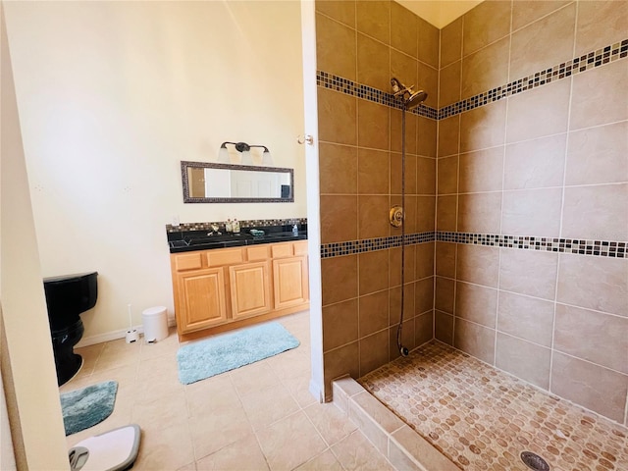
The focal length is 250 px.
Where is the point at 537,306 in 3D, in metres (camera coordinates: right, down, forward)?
(1.28, 0.41, 1.46)

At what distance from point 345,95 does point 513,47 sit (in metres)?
1.01

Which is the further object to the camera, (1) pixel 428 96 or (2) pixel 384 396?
(1) pixel 428 96

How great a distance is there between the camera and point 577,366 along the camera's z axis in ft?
4.38

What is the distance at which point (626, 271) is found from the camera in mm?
1176

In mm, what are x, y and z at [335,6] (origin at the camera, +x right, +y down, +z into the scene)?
(113, -1226, 1361)

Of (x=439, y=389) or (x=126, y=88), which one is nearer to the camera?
(x=439, y=389)

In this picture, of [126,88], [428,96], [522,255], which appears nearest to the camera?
[522,255]

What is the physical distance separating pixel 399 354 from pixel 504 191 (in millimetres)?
1278

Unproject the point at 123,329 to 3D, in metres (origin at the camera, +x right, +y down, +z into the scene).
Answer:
(-1.80, 0.88, 2.40)

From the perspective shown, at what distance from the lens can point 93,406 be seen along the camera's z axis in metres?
1.54

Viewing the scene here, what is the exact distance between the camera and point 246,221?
2963mm

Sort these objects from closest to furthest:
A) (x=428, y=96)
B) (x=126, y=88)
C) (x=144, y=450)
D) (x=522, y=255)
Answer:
(x=144, y=450)
(x=522, y=255)
(x=428, y=96)
(x=126, y=88)

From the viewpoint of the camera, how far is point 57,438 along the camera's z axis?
59 centimetres

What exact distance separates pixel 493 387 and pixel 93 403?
243 cm

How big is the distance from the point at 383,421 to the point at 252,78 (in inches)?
128

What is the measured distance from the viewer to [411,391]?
1.50 m

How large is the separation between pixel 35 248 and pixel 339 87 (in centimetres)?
142

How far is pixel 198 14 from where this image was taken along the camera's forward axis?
8.18 feet

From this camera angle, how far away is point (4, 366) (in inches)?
17.7

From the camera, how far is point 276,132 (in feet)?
9.92

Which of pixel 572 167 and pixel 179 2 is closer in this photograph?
pixel 572 167

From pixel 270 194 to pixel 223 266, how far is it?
108cm
